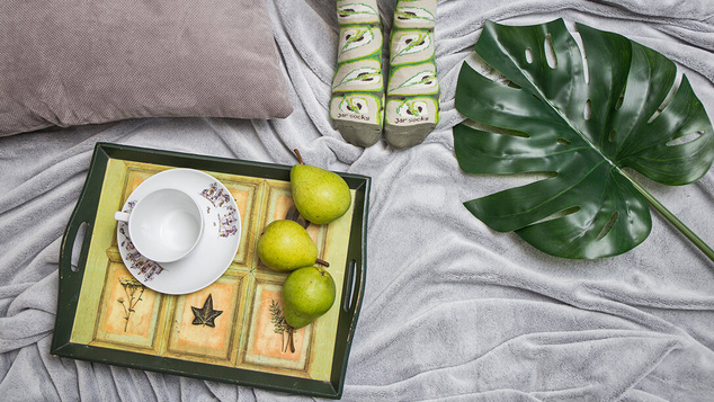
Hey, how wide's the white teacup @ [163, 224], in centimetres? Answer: About 9.9 cm across.
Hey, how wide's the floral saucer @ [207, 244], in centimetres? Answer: About 14.6 cm across.
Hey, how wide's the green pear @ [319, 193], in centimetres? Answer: About 7.7 cm across.
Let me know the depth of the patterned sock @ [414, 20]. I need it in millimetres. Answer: 833 mm, roughly.
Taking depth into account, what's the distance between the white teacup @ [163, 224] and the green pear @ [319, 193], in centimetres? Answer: Roughly 18.5 cm in a straight line.
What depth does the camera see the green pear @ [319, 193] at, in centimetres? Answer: Approximately 71.4 cm.
